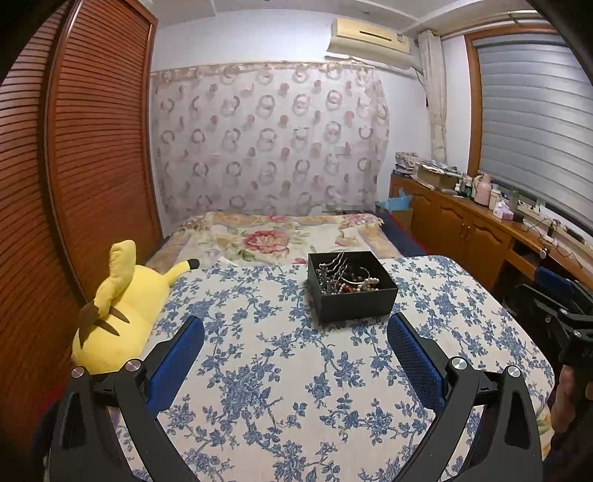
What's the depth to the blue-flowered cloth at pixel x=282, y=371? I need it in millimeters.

269 mm

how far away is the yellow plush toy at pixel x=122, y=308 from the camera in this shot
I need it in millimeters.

456 mm

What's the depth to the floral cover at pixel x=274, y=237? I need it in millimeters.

1282 mm

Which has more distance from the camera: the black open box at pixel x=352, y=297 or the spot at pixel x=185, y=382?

the black open box at pixel x=352, y=297

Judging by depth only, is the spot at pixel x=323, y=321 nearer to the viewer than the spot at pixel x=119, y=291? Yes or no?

yes

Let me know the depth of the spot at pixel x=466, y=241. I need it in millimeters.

1283 mm

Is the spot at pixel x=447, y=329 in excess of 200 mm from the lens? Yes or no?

yes

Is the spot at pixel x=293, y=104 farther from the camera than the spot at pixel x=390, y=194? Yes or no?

no

